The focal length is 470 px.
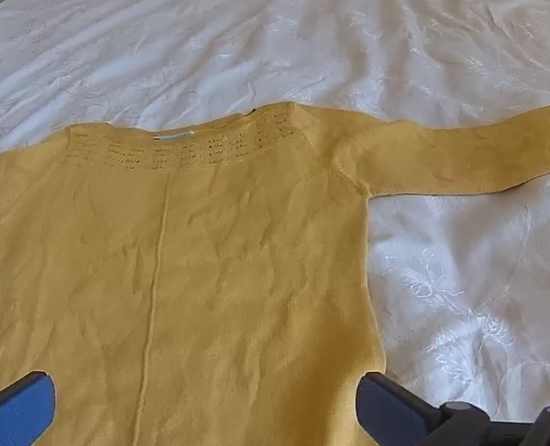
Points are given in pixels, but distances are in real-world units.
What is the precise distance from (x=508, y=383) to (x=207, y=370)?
23.7cm

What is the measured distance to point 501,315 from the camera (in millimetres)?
360

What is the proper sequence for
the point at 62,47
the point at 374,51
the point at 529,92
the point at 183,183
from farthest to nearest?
1. the point at 62,47
2. the point at 374,51
3. the point at 529,92
4. the point at 183,183

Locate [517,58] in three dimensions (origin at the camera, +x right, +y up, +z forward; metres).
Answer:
(0.419, 0.285, 0.684)

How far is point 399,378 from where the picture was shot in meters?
0.32

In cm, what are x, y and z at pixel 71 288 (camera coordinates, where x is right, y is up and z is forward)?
(-19.2, -6.0, 40.8)

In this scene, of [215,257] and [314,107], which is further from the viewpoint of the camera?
[314,107]

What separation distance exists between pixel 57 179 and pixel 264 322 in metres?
0.32

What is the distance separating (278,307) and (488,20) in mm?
768

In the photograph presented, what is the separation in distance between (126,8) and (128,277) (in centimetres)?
77.3

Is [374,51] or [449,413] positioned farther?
[374,51]

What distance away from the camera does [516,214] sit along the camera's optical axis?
16.42 inches

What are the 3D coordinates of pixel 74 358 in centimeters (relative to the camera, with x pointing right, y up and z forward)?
(-16.7, -11.4, 35.4)

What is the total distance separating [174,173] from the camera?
510mm

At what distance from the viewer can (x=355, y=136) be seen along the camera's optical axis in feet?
1.75

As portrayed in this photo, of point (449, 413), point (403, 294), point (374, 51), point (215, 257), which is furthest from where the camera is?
point (374, 51)

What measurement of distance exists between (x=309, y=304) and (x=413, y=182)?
19.0 centimetres

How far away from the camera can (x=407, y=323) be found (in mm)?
357

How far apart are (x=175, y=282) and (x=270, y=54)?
17.54 inches

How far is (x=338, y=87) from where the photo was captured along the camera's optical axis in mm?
630

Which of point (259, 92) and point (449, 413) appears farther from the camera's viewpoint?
point (259, 92)

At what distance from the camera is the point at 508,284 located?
0.38m

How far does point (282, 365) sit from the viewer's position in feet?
1.12
